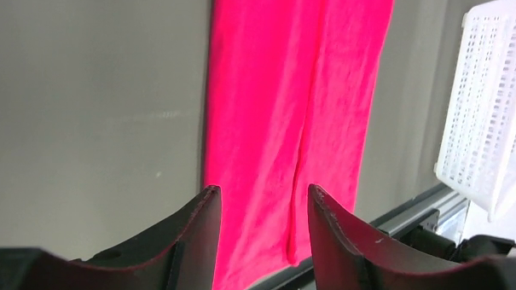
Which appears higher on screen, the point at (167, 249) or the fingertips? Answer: The fingertips
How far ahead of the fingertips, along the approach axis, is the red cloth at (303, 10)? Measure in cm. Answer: ~17.2 centimetres
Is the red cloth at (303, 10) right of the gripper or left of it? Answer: Right
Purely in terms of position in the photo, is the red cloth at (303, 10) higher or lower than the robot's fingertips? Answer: Higher
